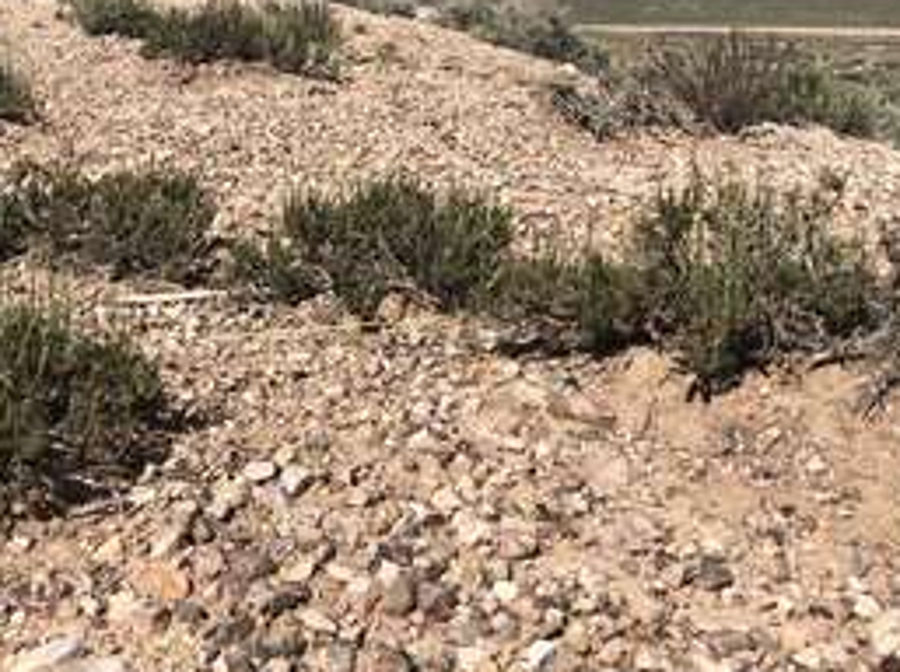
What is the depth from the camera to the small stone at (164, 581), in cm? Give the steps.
Edge pixels: (130, 581), (191, 581)
True span across the line of sight ~ 14.5 cm
Span in pixels = 191 - 130 = 61 px
Focal length ~ 1190 px
Distance from the camera = focal length * true span / span in pixels = 1190 * 14.5 / 61 = 282.9 cm
